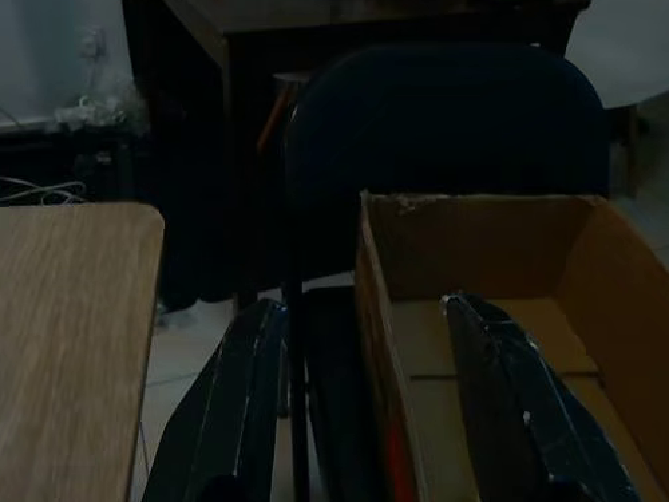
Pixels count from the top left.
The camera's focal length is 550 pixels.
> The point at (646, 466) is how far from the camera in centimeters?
60.4
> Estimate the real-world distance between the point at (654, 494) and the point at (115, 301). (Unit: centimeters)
57.0
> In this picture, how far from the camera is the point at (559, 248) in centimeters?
73.6
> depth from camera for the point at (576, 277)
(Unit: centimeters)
73.4
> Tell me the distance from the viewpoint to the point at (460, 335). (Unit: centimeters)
10.2
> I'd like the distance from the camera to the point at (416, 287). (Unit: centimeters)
74.8
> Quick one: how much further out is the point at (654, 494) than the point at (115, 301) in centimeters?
28.3
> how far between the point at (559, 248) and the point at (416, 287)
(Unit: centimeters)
19.4
